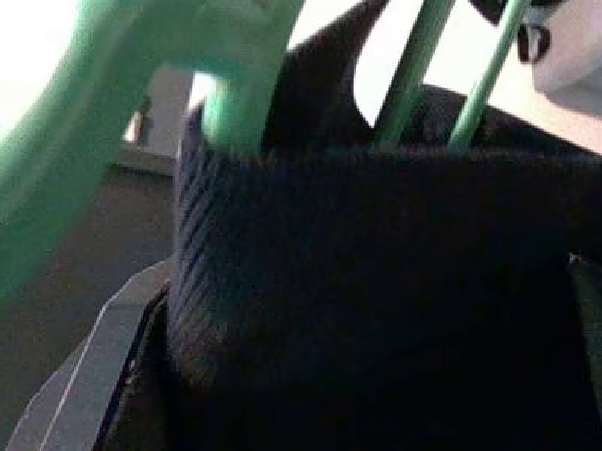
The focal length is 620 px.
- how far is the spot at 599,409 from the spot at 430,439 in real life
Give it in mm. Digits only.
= 26
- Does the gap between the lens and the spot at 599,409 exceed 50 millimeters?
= yes
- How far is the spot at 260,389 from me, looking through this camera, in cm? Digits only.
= 8.1
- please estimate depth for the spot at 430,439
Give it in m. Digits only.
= 0.094
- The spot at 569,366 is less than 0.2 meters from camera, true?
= yes
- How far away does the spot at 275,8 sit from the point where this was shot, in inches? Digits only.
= 2.7
